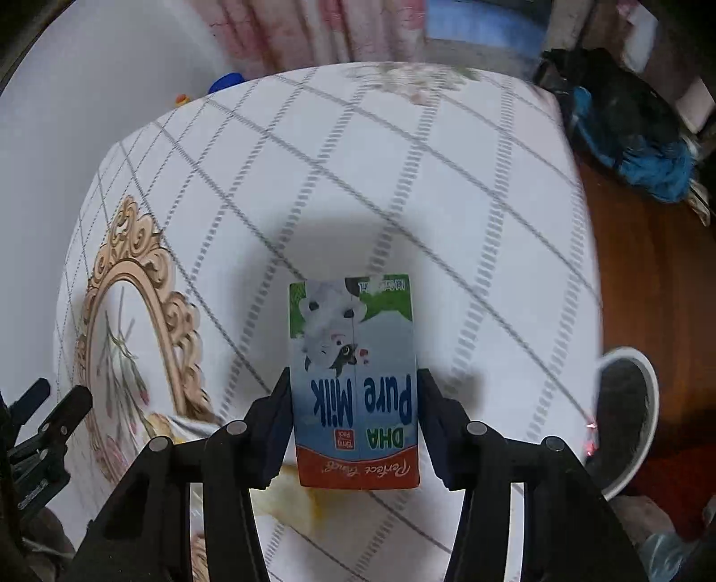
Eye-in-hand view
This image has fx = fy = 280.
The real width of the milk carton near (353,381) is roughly 4.6 cm.
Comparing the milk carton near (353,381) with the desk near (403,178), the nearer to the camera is the milk carton.
